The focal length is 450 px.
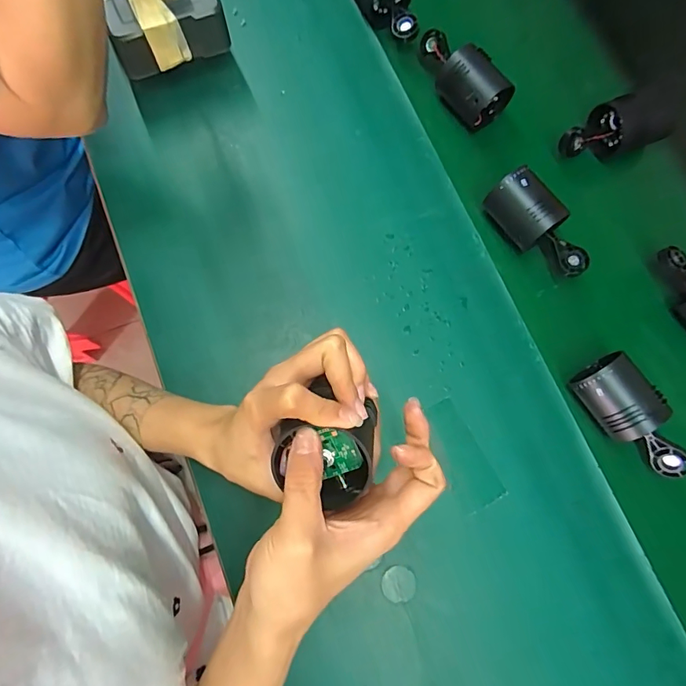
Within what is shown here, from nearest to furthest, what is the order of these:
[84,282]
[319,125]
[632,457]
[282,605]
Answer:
[282,605] < [319,125] < [84,282] < [632,457]

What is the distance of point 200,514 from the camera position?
0.472m

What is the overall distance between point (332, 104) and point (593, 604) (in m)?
0.554

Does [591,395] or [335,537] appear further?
[591,395]

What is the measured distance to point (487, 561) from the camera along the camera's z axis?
40.2cm

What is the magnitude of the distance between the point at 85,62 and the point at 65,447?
0.303 meters

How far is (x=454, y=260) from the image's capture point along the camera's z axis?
1.518 ft

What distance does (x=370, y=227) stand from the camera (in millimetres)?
473

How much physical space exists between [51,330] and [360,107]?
0.383 meters

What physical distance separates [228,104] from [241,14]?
12.5cm

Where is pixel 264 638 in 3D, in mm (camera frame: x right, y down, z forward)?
(-40, 150, 230)

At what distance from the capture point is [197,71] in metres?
0.492

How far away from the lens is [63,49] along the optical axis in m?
0.341

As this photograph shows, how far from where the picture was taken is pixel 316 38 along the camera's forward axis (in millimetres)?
524

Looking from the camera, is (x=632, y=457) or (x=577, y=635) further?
(x=632, y=457)

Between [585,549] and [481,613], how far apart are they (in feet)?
0.359

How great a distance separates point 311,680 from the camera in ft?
1.232

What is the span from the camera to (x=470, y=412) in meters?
0.430

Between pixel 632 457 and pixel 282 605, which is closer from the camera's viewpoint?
pixel 282 605

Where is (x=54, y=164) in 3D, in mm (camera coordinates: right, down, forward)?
(-357, -221, 561)

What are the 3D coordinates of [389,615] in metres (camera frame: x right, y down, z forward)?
(0.040, 0.232, 0.386)

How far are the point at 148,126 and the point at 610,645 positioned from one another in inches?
26.07

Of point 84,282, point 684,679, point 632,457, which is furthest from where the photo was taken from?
point 632,457
